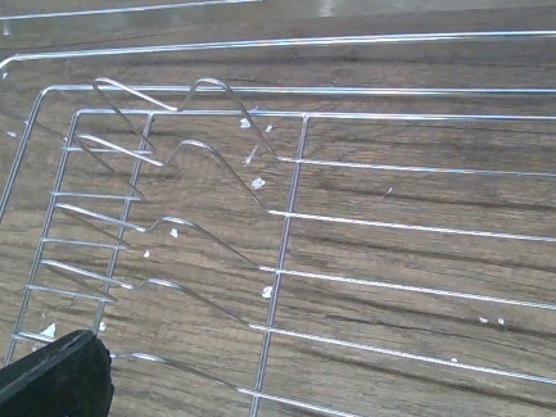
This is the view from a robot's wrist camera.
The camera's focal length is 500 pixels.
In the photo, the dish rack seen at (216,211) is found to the left of the gripper.
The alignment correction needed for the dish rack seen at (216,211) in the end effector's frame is 0.08 m left and 0.08 m down.
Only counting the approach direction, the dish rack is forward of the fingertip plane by 0.20 m.
